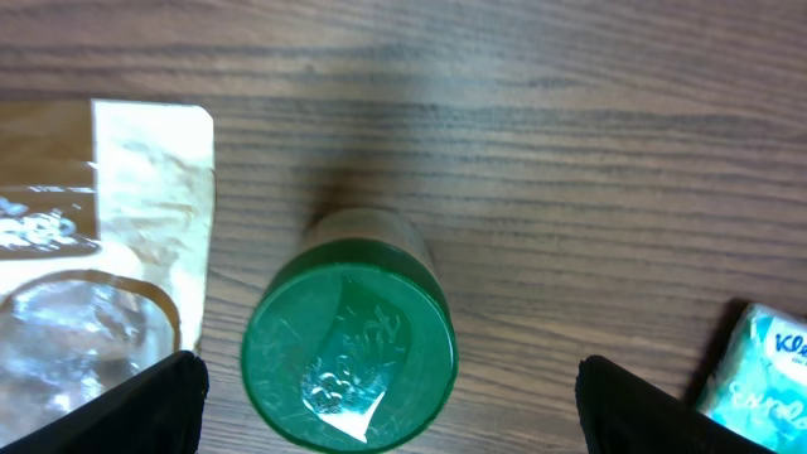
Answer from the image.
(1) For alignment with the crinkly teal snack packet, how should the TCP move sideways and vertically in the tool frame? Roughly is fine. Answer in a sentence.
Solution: The move is 17 cm to the right and 9 cm down.
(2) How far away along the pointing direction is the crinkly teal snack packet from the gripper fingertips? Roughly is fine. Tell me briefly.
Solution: Still 7 cm.
